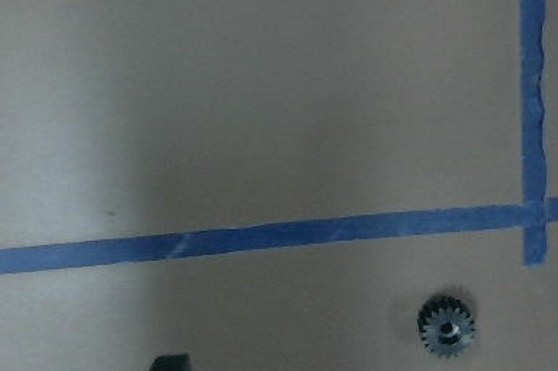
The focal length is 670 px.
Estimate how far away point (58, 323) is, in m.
0.26
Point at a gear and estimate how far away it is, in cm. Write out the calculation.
Location: (443, 320)
Endpoints: (418, 325), (474, 325)
Apparent size = 474 - 418 = 56 px
Actual size ≈ 2.3 cm
Distance = focal length * actual size / apparent size = 670 * 2.3 / 56 = 27.5 cm
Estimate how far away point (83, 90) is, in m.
0.25
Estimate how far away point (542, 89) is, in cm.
25.5
